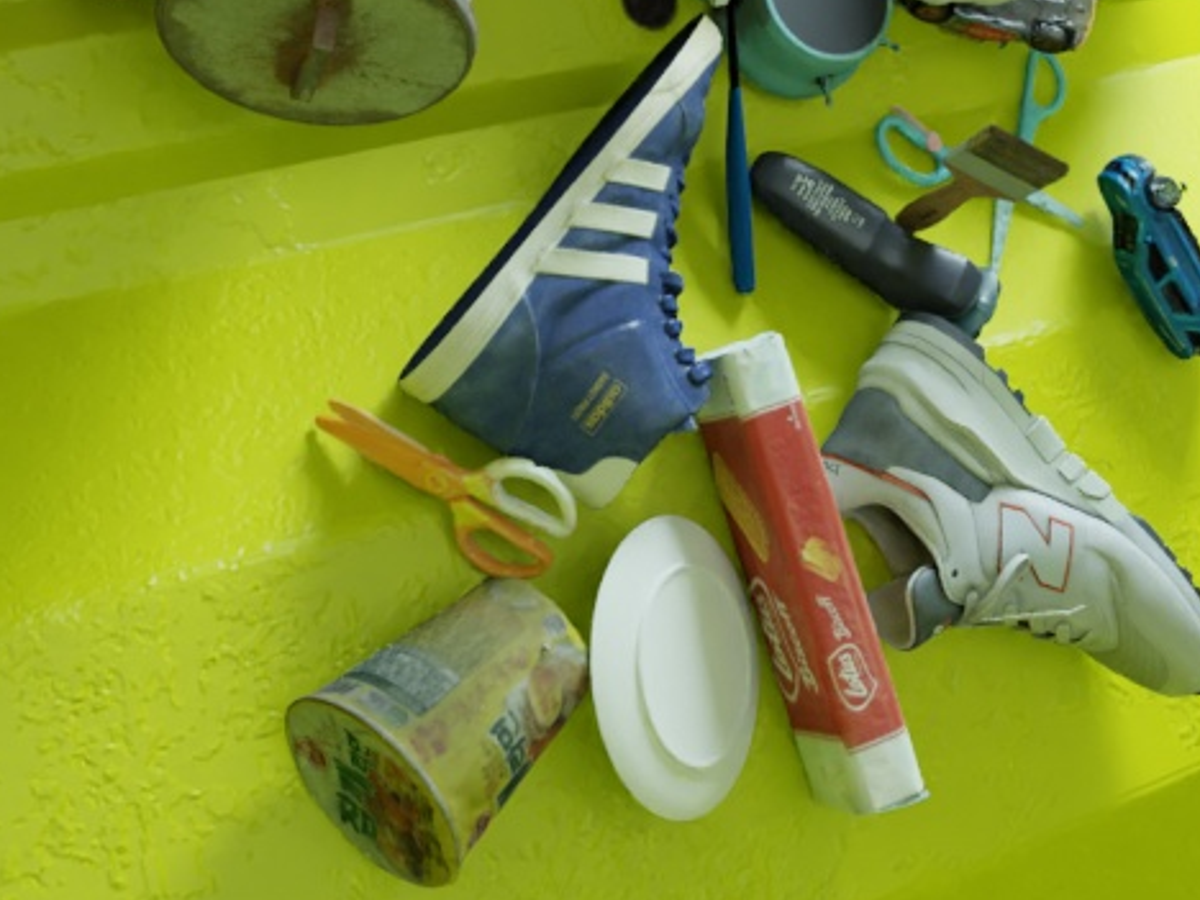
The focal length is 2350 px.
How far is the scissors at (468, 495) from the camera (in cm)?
104.4
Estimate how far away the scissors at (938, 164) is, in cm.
125.0
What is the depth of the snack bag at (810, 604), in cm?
110.1
